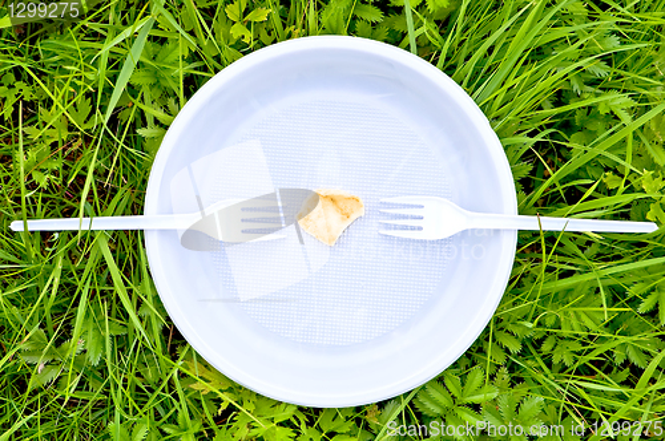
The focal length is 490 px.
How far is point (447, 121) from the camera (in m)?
0.293
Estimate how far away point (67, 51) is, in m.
0.310
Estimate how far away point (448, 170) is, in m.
0.302
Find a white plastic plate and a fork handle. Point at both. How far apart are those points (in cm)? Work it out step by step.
White plastic plate: at (366, 272), depth ≈ 29.7 cm
Fork handle: at (109, 223), depth ≈ 27.9 cm
Offset across the image ≈ 14.9 cm
Depth offset = 29.7 − 27.9 = 1.8 cm
Distance = √(offset across the image² + depth offset²) = √(14.9² + 1.8²) = 15.0 cm
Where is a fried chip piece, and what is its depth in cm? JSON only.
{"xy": [330, 214], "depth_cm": 28.7}
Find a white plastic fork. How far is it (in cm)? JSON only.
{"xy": [462, 221], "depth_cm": 28.4}
